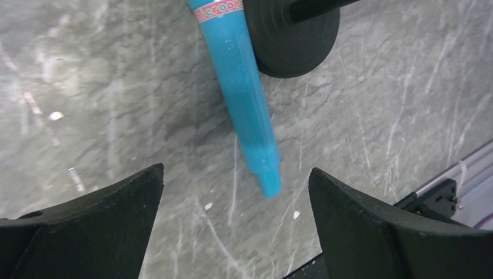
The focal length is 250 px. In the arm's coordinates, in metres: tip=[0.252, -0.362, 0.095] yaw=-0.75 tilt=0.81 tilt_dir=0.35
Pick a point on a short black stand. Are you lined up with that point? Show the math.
Short black stand: pixel (293, 26)
Where the gripper would land if it went straight down: (198, 144)
Gap right in the picture ≈ 0.080 m
Gap up in the picture ≈ 0.103 m
Picture right, in the arm's axes = (cos(yaw), sin(yaw)) = (cos(-0.75), sin(-0.75)) = (0.732, -0.682)
Picture up, in the arm's axes = (-sin(yaw), cos(yaw)) = (0.682, 0.732)
Move = gap right * picture right + gap up * picture up = 0.080 * (0.732, -0.682) + 0.103 * (0.682, 0.732) = (0.129, 0.021) m
Goal = tip + move = (0.252, -0.362) + (0.129, 0.021) = (0.381, -0.341) m
Length of the move = sqrt(0.129^2 + 0.021^2) = 0.131 m
Lined up (within 0.02 m)? 0.131 >= 0.02, so no
